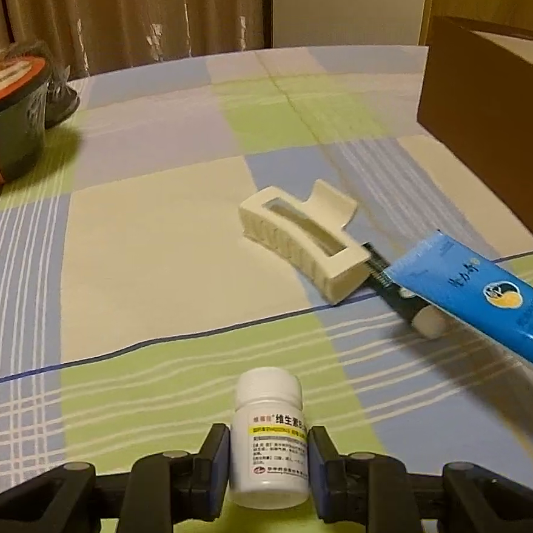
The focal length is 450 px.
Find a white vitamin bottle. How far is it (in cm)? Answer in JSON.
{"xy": [271, 442], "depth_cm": 14.3}
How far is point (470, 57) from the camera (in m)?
0.302
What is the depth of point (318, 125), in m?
0.396
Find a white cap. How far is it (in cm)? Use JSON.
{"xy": [430, 322], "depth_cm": 23.4}
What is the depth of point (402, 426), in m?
0.207
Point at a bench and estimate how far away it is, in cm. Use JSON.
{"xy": [135, 254], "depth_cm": 28.4}
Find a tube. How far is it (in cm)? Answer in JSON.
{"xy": [505, 309], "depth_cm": 17.3}
